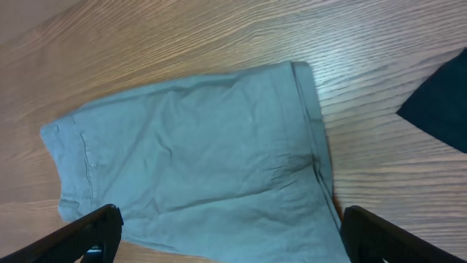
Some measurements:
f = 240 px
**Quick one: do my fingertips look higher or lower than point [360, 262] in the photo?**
Higher.

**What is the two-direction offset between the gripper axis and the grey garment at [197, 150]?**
Left: 55 mm, then down: 110 mm.

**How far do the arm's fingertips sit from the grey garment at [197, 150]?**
281 mm.

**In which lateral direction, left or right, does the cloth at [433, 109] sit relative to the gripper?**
Right.

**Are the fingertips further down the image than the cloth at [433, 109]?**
Yes.

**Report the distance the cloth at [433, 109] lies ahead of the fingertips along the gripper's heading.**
183 mm.

